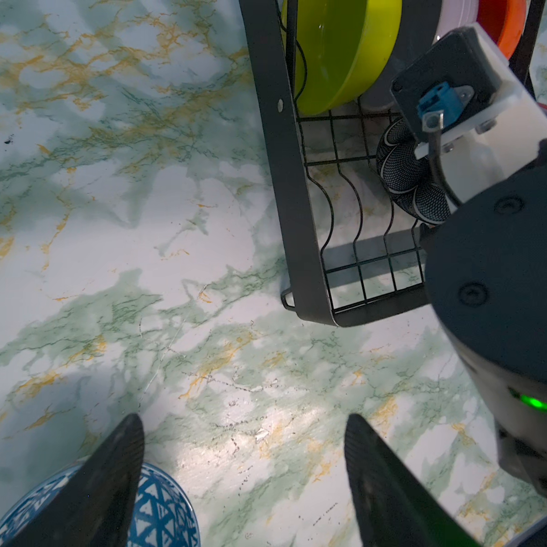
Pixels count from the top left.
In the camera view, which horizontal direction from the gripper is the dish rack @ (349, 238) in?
right
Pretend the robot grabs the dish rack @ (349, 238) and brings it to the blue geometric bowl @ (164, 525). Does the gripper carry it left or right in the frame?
left
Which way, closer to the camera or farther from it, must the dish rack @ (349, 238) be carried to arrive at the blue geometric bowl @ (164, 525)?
closer
